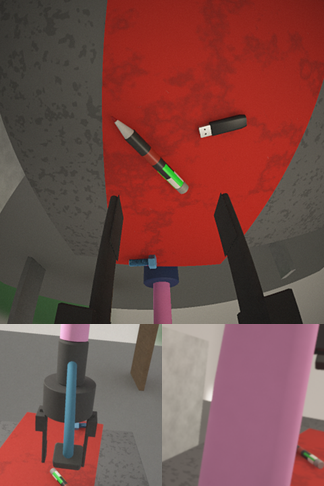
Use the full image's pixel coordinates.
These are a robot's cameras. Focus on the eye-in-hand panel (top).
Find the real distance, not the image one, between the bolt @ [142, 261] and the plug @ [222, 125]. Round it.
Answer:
29 centimetres.
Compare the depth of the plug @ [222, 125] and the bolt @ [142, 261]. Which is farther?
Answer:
The bolt.
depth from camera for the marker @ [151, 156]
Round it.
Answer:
19 centimetres.
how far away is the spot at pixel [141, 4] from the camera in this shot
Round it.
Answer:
12 centimetres.
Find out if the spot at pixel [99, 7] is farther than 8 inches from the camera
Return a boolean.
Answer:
False
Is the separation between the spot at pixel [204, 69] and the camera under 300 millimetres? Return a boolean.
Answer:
True
